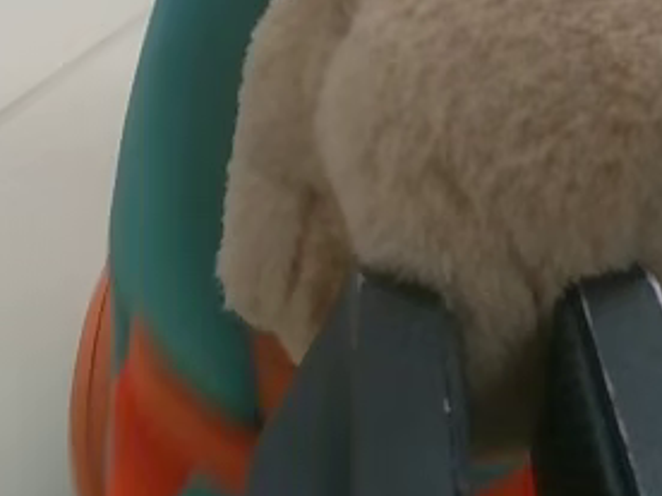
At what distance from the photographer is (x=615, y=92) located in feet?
0.245

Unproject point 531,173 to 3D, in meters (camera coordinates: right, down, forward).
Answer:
(0.016, -0.006, 0.075)

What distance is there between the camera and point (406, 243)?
7.8cm

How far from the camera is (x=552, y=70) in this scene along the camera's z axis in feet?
0.248

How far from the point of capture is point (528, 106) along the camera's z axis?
0.248 ft

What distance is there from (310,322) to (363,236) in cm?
1.6

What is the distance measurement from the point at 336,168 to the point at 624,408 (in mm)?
33

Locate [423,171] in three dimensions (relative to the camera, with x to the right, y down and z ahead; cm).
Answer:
(0.8, -0.6, 7.8)

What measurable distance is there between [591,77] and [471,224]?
1.5 cm

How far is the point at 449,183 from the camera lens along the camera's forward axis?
7.7cm

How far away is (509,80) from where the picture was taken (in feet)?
0.251

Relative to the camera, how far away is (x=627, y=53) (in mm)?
75

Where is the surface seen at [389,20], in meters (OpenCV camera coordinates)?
(0.005, -0.020, 0.082)

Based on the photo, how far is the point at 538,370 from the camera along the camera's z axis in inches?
3.07

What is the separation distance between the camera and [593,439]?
0.066 metres
